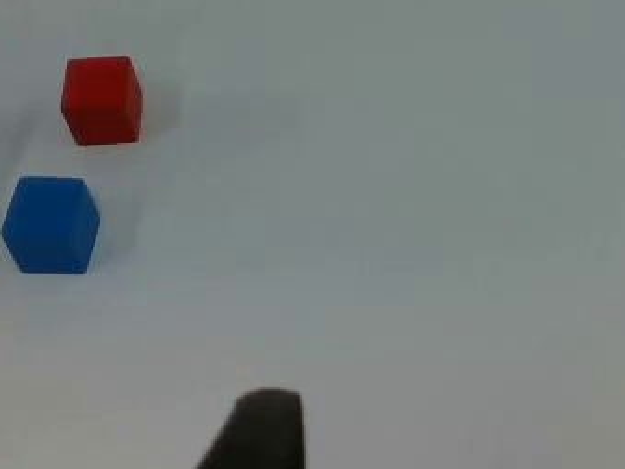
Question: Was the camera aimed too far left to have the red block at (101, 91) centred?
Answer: No.

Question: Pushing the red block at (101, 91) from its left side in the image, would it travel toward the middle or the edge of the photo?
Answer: The middle.

